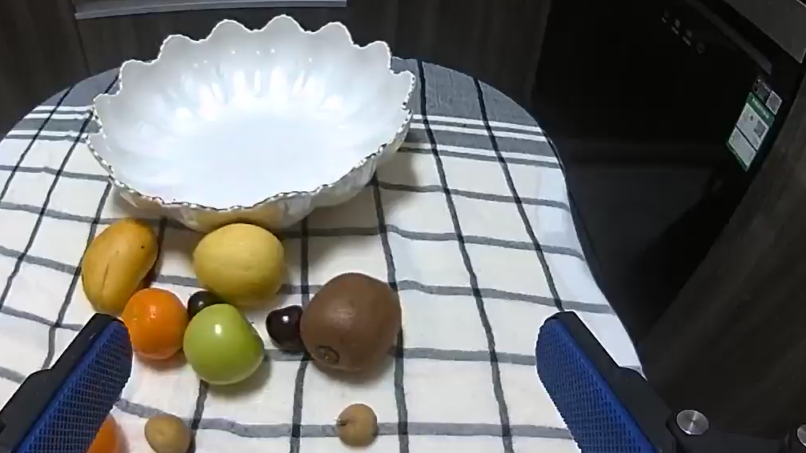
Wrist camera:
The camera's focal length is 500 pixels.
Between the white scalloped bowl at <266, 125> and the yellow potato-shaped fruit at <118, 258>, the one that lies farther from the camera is the white scalloped bowl.
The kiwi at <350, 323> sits 0.27 m from the camera.
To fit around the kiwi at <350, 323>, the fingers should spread 0.05 m.
